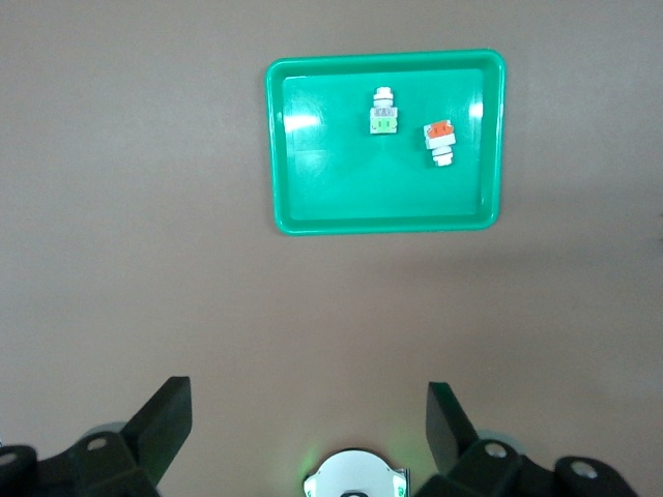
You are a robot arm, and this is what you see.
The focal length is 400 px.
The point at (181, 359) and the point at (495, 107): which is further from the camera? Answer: The point at (181, 359).
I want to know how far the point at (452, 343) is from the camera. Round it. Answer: 67cm.
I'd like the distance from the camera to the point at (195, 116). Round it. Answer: 60cm.
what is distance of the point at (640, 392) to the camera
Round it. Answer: 69cm.
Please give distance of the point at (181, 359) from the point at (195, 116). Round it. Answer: 40cm.
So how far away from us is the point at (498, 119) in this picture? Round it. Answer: 57cm.
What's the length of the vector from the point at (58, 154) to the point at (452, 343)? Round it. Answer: 70cm.
